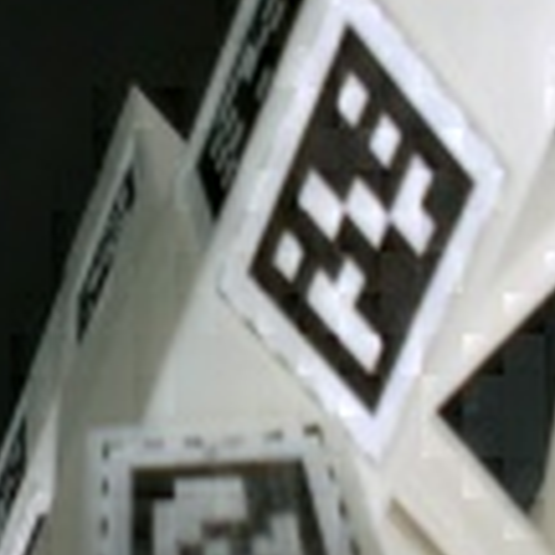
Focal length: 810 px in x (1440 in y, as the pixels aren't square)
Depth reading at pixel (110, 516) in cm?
7.5 centimeters from the camera.

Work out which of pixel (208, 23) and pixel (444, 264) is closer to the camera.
The closer one is pixel (444, 264).

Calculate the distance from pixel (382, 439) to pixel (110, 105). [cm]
Straight line: 10.5 centimeters.

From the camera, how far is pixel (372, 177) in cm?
That's 9.3 centimeters.

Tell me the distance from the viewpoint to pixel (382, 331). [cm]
It's 9.6 centimeters away.

